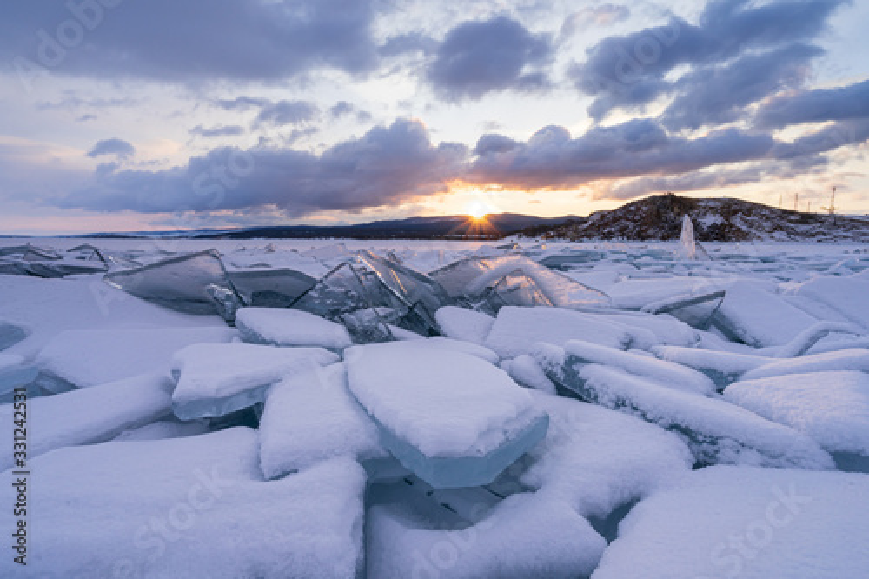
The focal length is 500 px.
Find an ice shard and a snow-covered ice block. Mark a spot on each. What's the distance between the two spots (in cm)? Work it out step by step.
Ice shard: pixel (444, 411), depth ≈ 141.5 cm
Snow-covered ice block: pixel (692, 416), depth ≈ 157.7 cm
Offset across the image ≈ 79.5 cm
Depth offset = 157.7 - 141.5 = 16.2 cm
Distance = √(offset across the image² + depth offset²) = √(79.5² + 16.2²) = 81.1 cm
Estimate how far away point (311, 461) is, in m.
1.37
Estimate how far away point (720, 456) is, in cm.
148.8
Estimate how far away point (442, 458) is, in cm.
125.2
